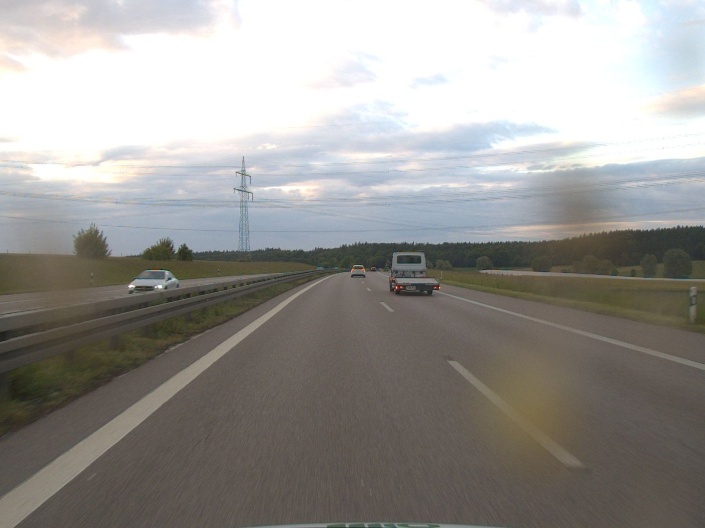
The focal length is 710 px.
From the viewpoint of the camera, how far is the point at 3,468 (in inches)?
210

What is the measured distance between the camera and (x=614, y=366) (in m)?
11.0

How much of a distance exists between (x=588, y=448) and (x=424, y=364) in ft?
16.9

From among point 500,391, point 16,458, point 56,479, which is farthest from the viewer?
point 500,391

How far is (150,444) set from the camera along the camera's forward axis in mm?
6043

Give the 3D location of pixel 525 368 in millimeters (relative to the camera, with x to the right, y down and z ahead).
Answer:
(2618, 1508, 10821)

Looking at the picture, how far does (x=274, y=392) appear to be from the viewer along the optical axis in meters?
8.60

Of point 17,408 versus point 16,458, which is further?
point 17,408

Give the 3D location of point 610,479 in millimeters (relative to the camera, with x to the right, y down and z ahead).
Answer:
(1893, 1515, 5258)

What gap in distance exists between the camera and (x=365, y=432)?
6.59 meters

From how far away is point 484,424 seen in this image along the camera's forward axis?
22.8 ft

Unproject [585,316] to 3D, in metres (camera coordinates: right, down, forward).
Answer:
(7.24, 1.54, 22.18)

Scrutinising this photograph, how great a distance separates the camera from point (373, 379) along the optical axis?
31.7ft

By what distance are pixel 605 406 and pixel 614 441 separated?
167 centimetres

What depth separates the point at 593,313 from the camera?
23.4 meters

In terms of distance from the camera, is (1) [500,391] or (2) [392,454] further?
(1) [500,391]

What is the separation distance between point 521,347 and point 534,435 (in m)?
7.24

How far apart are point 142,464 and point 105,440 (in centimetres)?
90

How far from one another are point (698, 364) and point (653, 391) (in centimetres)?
313

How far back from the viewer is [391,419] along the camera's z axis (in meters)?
7.14

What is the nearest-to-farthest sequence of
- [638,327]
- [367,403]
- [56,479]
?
[56,479], [367,403], [638,327]

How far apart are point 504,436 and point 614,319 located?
15.8m

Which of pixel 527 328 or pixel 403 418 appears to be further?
pixel 527 328
